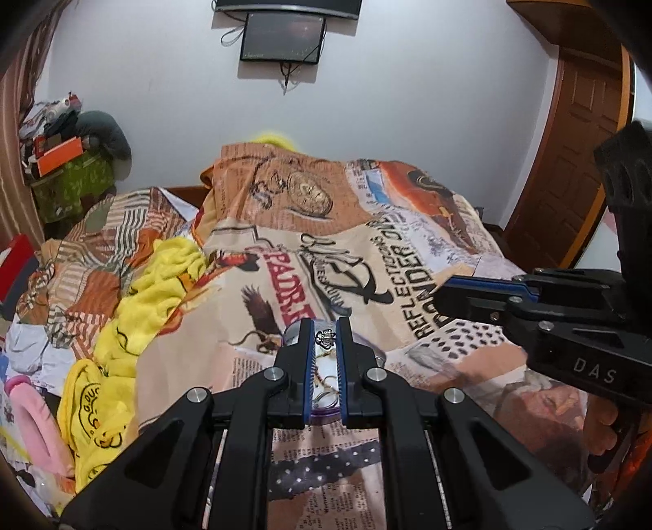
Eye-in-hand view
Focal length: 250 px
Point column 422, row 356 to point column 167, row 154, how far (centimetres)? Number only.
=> 158.0
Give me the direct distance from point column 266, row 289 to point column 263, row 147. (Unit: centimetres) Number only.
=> 49.6
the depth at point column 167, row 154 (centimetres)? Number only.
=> 116.4
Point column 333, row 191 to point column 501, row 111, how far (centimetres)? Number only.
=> 169.4
